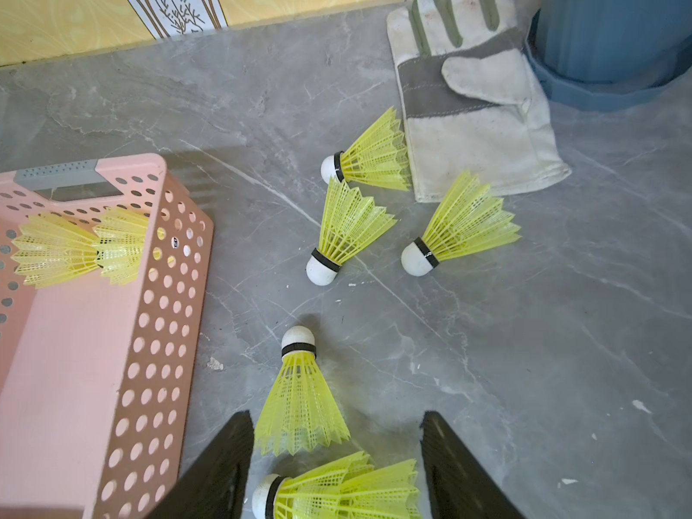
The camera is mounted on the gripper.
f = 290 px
Q: Is the point at [655, 384] further away from the camera than the point at [69, 98]?
A: no
Q: Distance from the point at [69, 98] to the point at [139, 22]? (Unit: inches) Leave out the unit.
A: 5.7
Q: As seen in the photo, which lies farther from the camera: the point at [139, 22] or the point at [43, 488]?
A: point at [139, 22]
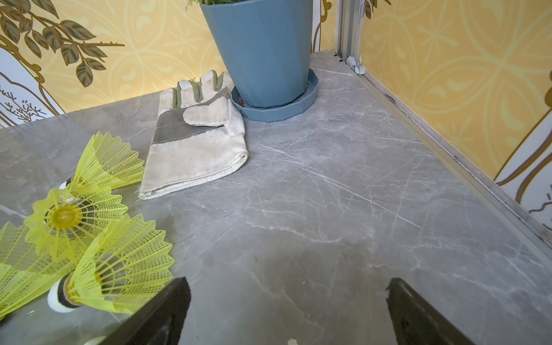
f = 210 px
Q: Is the point at [45, 272] further away from the camera than the point at [142, 148]?
A: no
Q: Distance from the point at [142, 148] to the point at [352, 197]? (Unit: inches) Leave out the unit.
A: 11.7
Q: As seen in the photo, which lies farther from the camera: the point at [176, 114] or the point at [352, 197]?
A: point at [176, 114]
